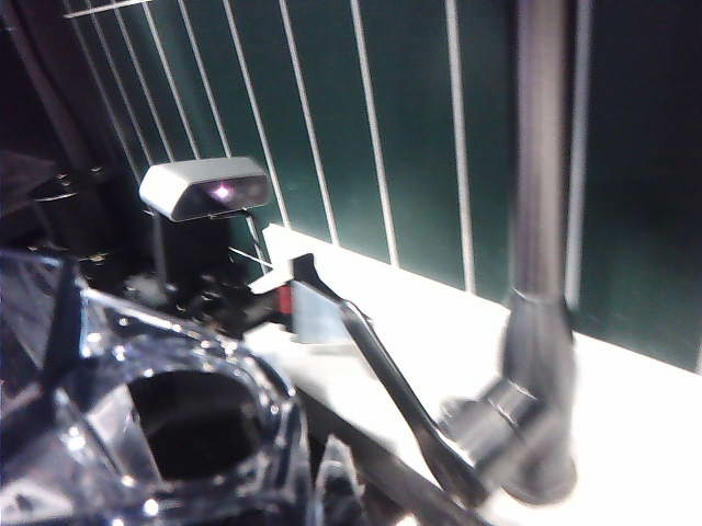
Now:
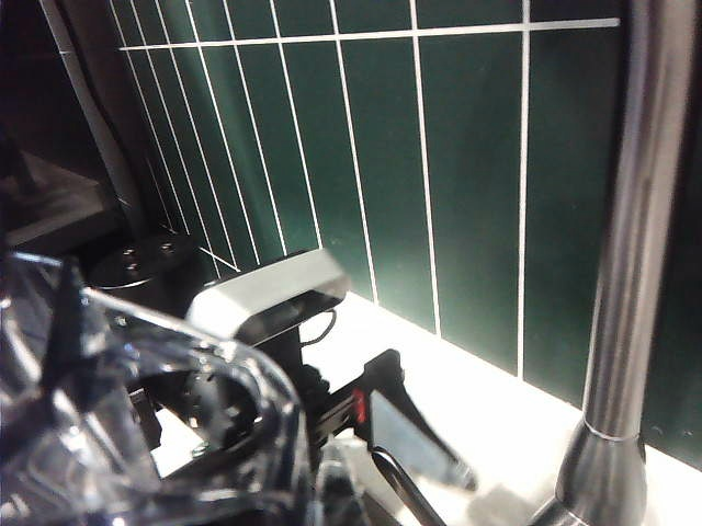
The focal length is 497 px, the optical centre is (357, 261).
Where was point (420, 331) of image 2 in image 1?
[377, 263]
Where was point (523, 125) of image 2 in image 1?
[453, 35]
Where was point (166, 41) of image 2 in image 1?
[111, 2]
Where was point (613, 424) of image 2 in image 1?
[537, 284]
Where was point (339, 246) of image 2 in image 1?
[295, 190]
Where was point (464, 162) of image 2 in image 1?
[404, 82]
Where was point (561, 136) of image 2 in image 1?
[487, 40]
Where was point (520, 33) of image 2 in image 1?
out of view
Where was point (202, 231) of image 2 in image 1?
hidden
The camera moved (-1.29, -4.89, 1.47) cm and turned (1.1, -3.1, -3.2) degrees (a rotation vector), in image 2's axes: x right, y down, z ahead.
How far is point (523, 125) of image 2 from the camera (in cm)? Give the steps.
In image 1: (453, 35)
Lens distortion: small
Without the rotation = (453, 35) rotated by (-1.1, 3.1, 3.2) degrees = (493, 50)
Disparity in y = 50 − 125 = -75 px
Pixels from centre = 50 − 261 = -211 px
Depth = (focal length × move down − pixels from centre × move ahead) / disparity = (497 × (-4.89) − (-211) × 1.47) / (-75) = (-2430.33 − (-310.17)) / (-75) = -2120.16 / (-75) = 28.3 cm
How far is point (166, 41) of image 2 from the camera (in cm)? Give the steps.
In image 1: (111, 2)
Lens distortion: small
Without the rotation = (111, 2) rotated by (-1.1, 3.1, 3.2) degrees = (160, 8)
Disparity in y = 8 − 41 = -33 px
Pixels from centre = 8 − 261 = -253 px
Depth = (focal length × move down − pixels from centre × move ahead) / disparity = (497 × (-4.89) − (-253) × 1.47) / (-33) = (-2430.33 − (-371.91)) / (-33) = -2058.42 / (-33) = 62.4 cm
